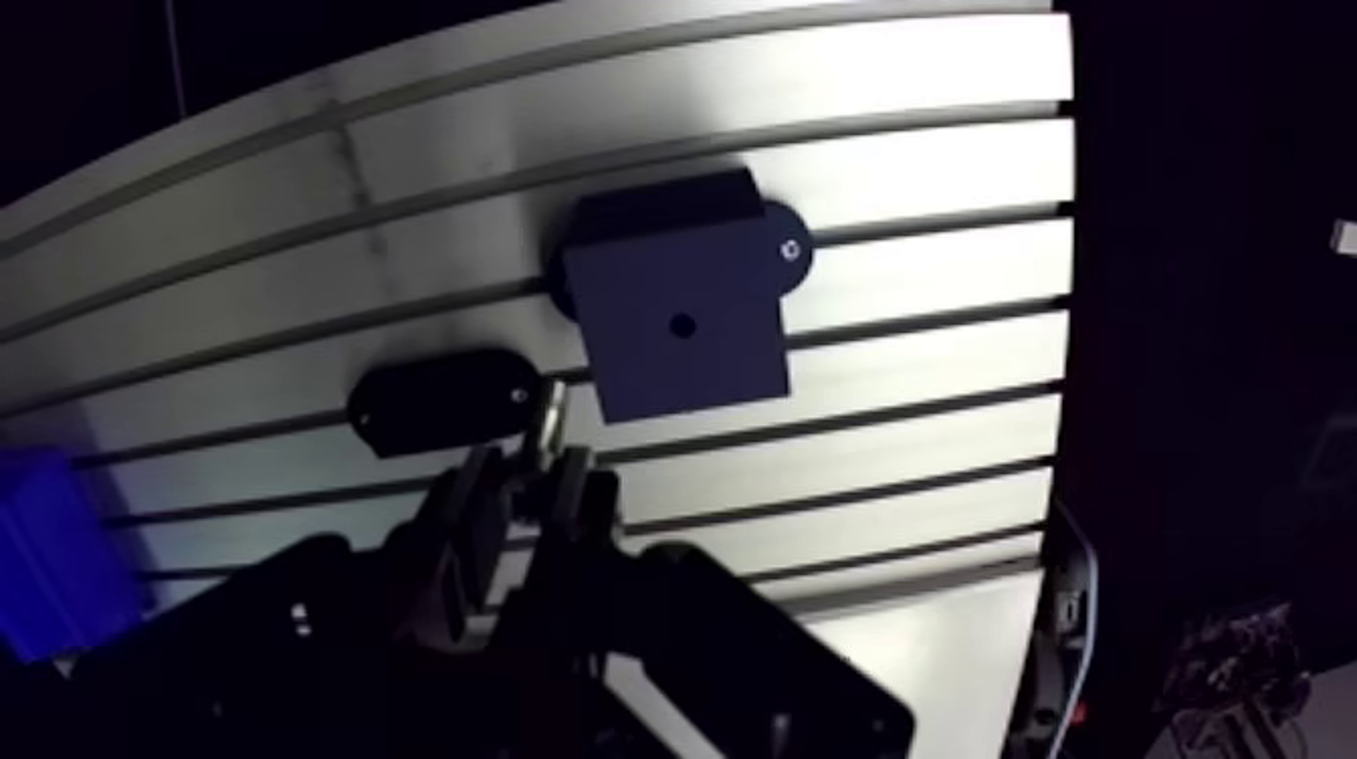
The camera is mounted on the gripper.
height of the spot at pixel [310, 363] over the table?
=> It's 0.000 metres up.
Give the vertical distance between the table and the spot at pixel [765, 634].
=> Its height is 0.253 metres.
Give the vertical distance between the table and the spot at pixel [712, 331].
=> Its height is 0.070 metres.
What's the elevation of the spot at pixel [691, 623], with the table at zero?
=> It's 0.245 metres up.
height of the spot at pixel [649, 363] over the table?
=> It's 0.071 metres up.
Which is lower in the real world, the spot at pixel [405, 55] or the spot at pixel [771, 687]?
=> The spot at pixel [405, 55] is lower.
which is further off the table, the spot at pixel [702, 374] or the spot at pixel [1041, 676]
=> The spot at pixel [702, 374] is higher.
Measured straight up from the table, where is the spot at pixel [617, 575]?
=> It's 0.234 metres up.
